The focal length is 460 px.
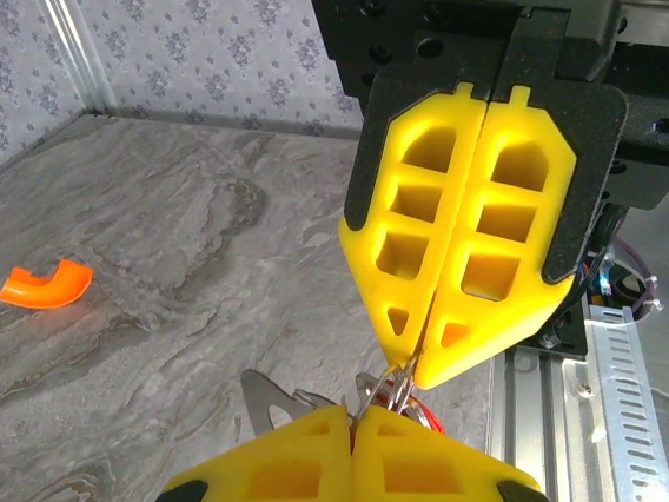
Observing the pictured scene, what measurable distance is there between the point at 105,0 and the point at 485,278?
876 millimetres

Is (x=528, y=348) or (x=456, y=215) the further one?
(x=528, y=348)

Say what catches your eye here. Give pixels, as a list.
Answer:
- keyring (393, 384)

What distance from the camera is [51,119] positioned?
31.60 inches

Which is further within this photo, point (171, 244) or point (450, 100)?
point (171, 244)

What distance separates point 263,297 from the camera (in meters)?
0.48

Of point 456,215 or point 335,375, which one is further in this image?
point 335,375

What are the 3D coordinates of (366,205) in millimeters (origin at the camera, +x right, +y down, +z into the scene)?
(7, -10, 103)

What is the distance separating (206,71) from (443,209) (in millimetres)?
793

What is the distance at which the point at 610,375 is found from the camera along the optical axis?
390mm

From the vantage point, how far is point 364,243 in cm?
10.2

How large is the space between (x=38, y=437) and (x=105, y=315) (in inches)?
5.10

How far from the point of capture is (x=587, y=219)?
8.8 centimetres

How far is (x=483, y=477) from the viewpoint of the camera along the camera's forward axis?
63mm

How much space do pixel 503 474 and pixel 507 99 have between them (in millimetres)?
70

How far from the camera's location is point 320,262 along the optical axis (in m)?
0.51

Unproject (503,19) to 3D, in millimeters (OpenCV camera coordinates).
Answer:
(37, -50, 100)

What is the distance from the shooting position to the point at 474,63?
100 millimetres
